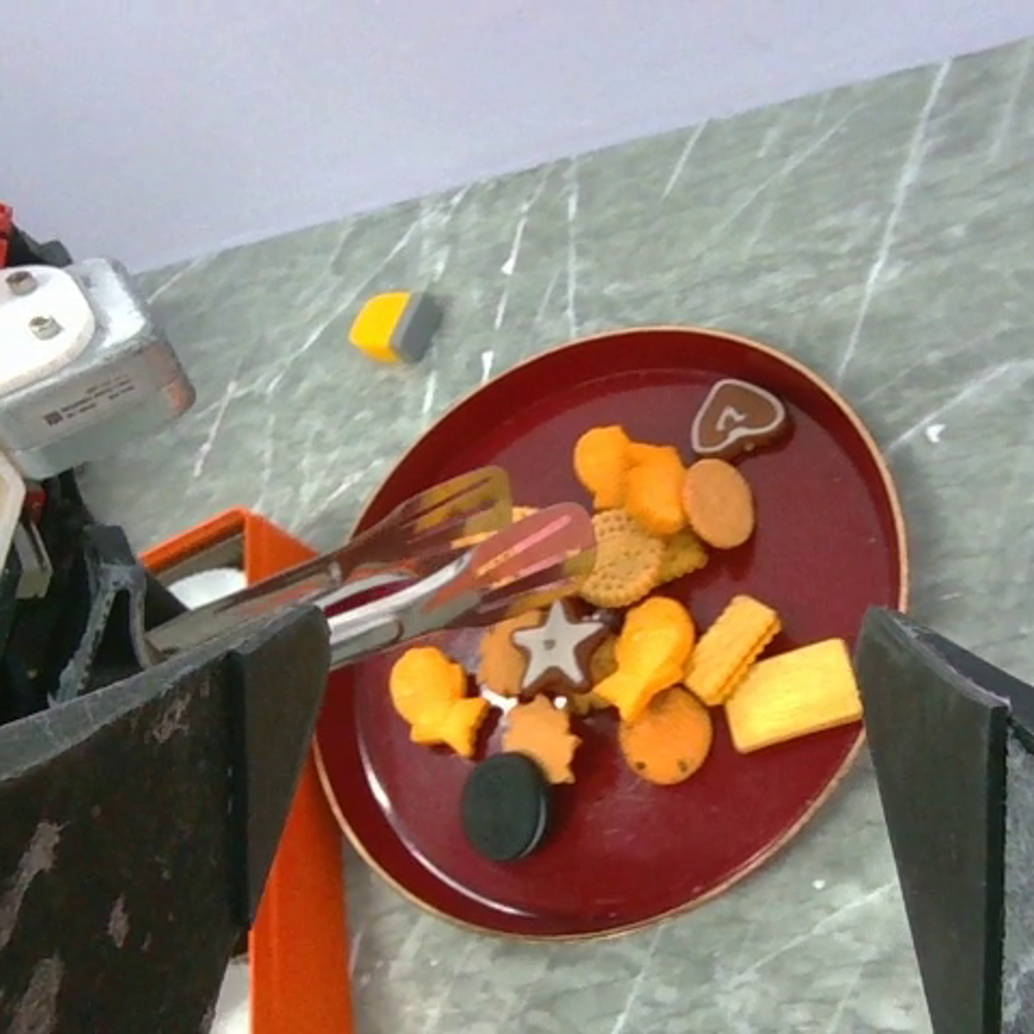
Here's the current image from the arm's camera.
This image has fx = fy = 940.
Hey, how wide's the orange cookie @ (x=664, y=742)? In m, please. Round it. Answer in a sentence.

The physical width of the orange cookie @ (x=664, y=742) comes out to 0.04 meters.

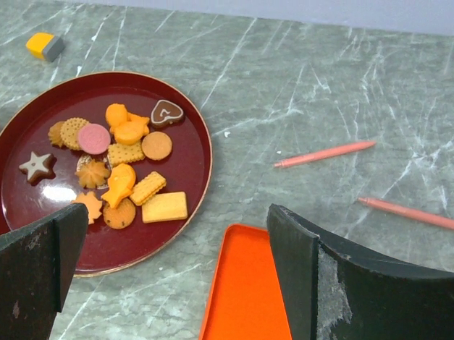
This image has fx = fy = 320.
Hey, how wide's the pink round? In m, please. Round it. Answer in a sentence.

The physical width of the pink round comes out to 0.04 meters.

